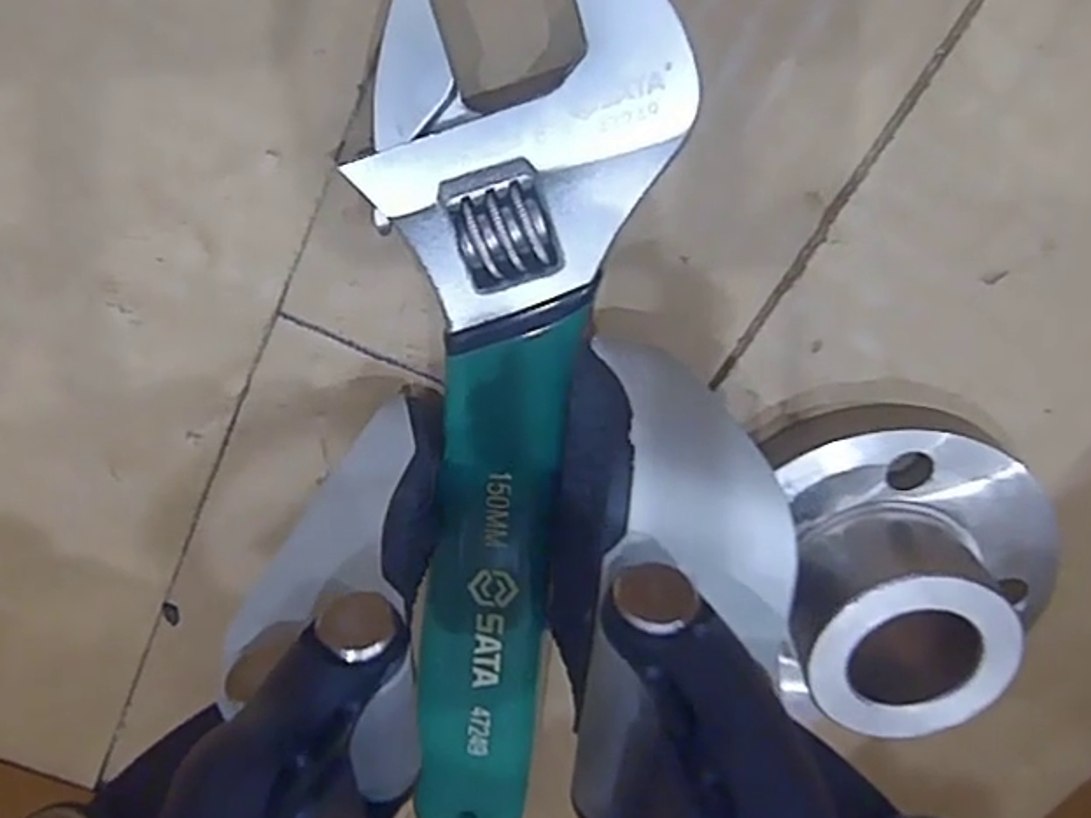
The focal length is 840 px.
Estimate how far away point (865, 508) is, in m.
0.125
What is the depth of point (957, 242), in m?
0.115
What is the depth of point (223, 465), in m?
0.126
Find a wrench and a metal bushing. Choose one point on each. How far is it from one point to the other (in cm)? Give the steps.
Wrench: pixel (510, 204), depth ≈ 10.6 cm
Metal bushing: pixel (923, 531), depth ≈ 12.3 cm
Offset across the image ≈ 7.5 cm
Depth offset = 12.3 - 10.6 = 1.7 cm
Distance = √(offset across the image² + depth offset²) = √(7.5² + 1.7²) = 7.7 cm
